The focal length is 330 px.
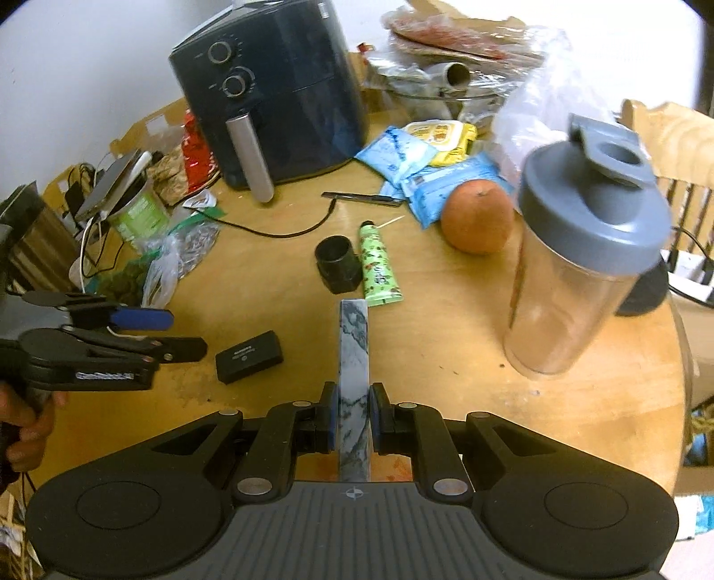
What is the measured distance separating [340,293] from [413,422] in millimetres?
263

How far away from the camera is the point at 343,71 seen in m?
0.397

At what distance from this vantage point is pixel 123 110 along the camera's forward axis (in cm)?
68.2

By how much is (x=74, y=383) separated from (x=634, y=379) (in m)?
0.413

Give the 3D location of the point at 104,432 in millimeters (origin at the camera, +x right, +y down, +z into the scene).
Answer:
(-312, 151, 311)

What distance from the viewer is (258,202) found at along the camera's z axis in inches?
19.49

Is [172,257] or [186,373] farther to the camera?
[172,257]

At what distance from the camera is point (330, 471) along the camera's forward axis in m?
0.246

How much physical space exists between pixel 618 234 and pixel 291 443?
14.9 centimetres

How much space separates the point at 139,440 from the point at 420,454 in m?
0.359

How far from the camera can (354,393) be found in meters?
0.132

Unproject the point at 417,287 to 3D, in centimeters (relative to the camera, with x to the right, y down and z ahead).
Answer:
(6.3, -2.4, 33.2)

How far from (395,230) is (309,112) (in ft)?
0.702

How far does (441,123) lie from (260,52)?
0.273 meters

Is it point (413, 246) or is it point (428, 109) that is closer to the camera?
point (413, 246)

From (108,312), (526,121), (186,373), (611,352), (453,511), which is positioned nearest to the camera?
(453,511)

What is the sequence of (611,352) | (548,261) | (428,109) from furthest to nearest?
1. (428,109)
2. (611,352)
3. (548,261)

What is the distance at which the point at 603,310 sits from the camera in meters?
0.158

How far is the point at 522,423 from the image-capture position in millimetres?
233

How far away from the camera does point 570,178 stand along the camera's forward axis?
0.400ft

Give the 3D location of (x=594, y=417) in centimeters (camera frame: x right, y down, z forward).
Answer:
(20.0, 8.9, 21.6)

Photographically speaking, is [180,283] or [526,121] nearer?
[526,121]

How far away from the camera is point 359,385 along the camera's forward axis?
0.439ft
